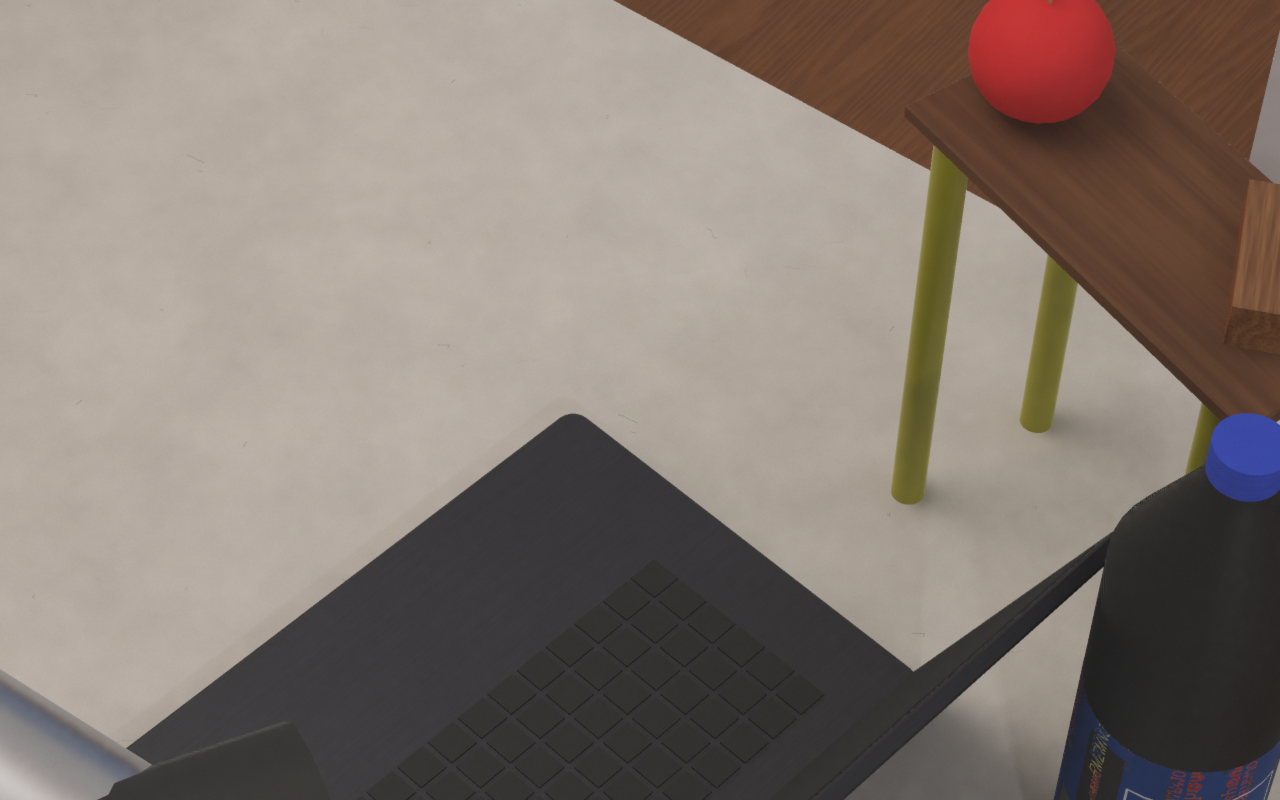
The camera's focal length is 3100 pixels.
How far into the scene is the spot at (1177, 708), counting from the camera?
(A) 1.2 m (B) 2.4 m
A
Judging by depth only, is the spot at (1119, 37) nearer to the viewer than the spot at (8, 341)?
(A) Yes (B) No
B
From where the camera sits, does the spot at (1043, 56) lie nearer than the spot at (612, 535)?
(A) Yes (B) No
A
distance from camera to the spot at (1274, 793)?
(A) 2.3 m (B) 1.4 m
B
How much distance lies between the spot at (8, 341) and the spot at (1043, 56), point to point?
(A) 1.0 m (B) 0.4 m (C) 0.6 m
C
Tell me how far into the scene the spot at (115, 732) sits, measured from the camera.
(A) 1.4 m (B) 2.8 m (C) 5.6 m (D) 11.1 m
A
